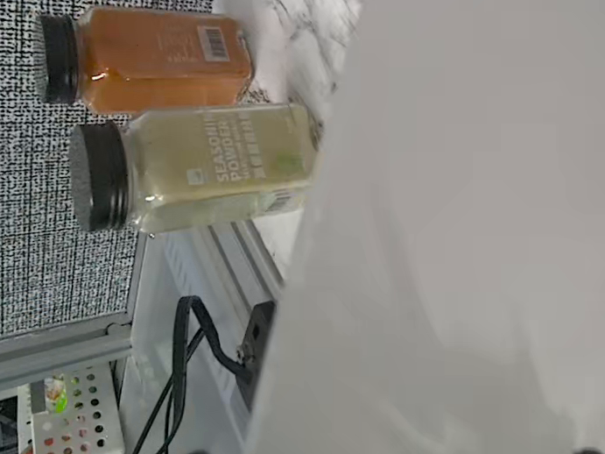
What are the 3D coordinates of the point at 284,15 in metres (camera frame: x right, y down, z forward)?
(-0.008, -0.110, 0.319)

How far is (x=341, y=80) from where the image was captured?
27.1 centimetres

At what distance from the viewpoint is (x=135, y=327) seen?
25.75 inches

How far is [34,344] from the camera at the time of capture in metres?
0.648

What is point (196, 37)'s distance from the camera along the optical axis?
0.338 meters

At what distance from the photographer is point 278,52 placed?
1.079ft

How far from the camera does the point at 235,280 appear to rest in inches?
16.19

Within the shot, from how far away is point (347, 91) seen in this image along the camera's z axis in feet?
0.858

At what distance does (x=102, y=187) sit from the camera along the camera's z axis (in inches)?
10.06

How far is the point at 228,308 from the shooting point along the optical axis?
1.395ft

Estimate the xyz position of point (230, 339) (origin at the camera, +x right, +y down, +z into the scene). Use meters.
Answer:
(-0.044, 0.068, 0.422)
